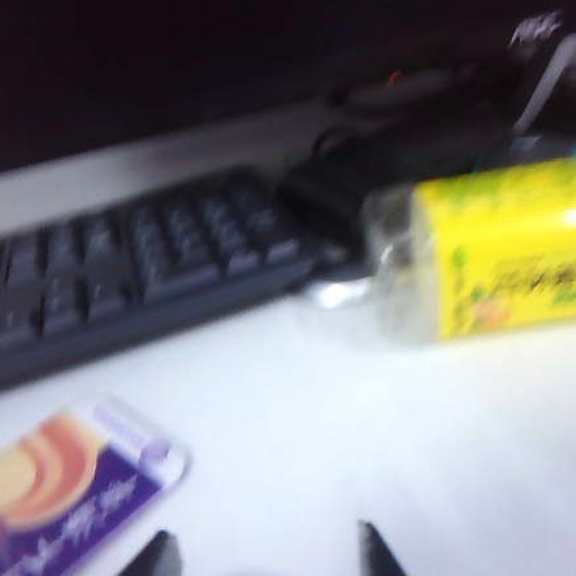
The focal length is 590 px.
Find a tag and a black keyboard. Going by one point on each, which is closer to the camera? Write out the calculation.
Tag: pixel (546, 241), depth ~ 21.7 cm
Black keyboard: pixel (0, 312), depth ~ 27.1 cm
Comparison: 21.7 < 27.1
Answer: tag
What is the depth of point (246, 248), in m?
0.28
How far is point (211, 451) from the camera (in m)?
0.22
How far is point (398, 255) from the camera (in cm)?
23.3
